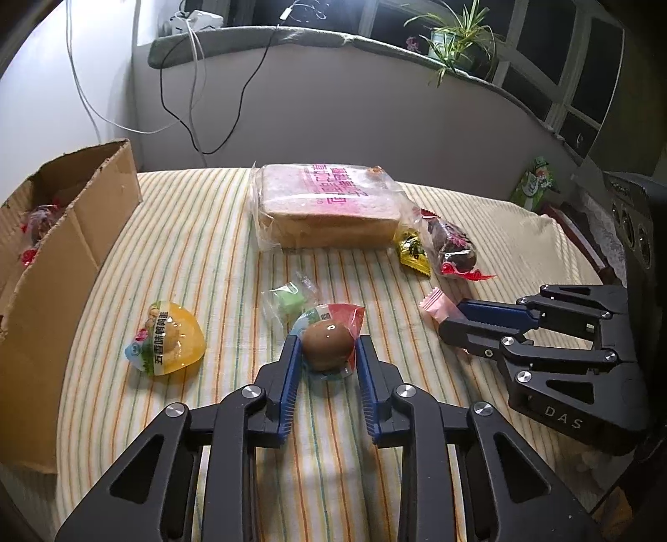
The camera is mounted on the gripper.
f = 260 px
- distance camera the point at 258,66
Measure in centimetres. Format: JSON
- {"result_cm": 37.4}
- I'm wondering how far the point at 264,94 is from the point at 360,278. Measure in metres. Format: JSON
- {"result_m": 0.486}
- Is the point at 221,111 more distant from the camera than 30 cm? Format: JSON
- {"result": true}
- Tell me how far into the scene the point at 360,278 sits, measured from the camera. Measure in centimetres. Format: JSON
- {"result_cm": 17.3}
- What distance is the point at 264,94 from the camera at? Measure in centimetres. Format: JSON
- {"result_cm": 42.7}
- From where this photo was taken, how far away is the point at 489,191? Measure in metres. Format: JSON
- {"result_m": 0.727}
